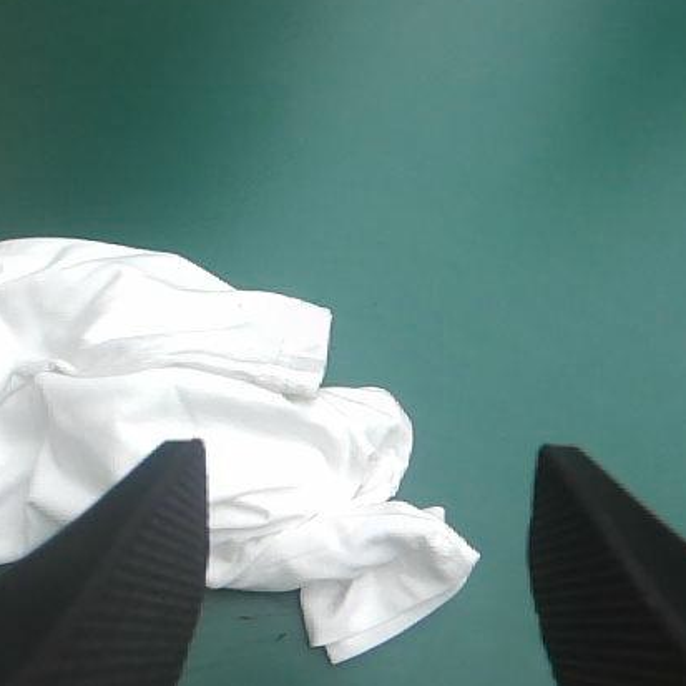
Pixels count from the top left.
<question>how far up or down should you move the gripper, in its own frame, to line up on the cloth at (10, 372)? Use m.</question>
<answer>down: 0.120 meters</answer>
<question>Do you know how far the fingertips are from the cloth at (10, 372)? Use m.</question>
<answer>0.356 meters</answer>
